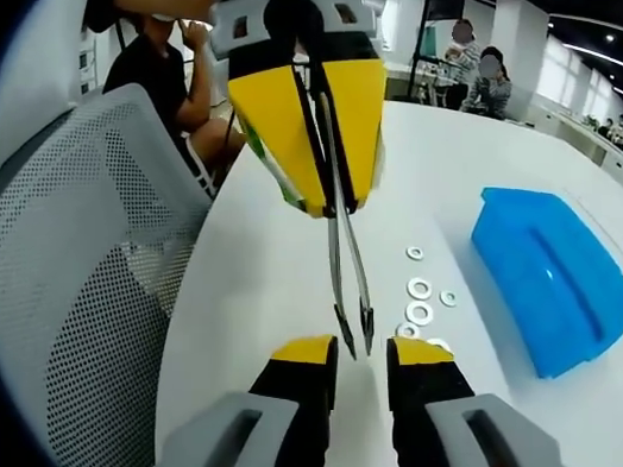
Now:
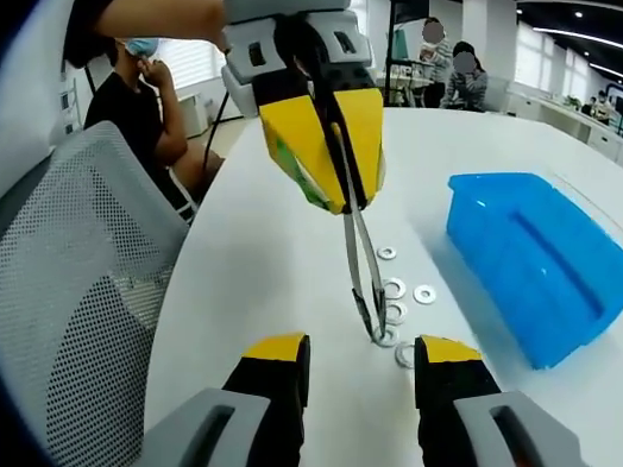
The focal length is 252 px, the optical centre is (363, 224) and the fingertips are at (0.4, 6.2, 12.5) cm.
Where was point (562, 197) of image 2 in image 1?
[579, 222]
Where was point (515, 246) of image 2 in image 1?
[532, 263]
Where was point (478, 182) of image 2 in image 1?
[506, 196]
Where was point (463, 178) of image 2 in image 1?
[494, 191]
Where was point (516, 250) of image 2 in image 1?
[532, 266]
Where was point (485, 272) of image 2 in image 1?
[505, 284]
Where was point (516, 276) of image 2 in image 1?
[531, 291]
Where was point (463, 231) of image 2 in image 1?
[487, 241]
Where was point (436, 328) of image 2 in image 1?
[456, 331]
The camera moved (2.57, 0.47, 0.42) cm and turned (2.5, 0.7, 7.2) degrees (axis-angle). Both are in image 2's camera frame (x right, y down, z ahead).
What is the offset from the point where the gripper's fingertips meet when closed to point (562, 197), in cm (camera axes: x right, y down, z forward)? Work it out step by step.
Match in image 1: (579, 222)
Lens distortion: too large to triangulate
Estimated depth: about 18.9 cm
Right of the camera: about 19.5 cm
Down from the camera: about -2.6 cm
From the fingertips = (right, down, depth) - fingertips = (19.5, -2.6, 18.9) - (0.4, 6.2, 12.5) = (19.1, -8.8, 6.4) cm
Between the fingers? no
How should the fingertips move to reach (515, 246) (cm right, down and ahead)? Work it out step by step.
Match in image 1: (532, 263)
Lens distortion: too large to triangulate
Estimated depth: about 13.6 cm
Right of the camera: about 9.4 cm
Down from the camera: about 1.4 cm
From the fingertips = (right, down, depth) - fingertips = (9.4, 1.4, 13.6) - (0.4, 6.2, 12.5) = (9.0, -4.8, 1.1) cm
Between the fingers? no
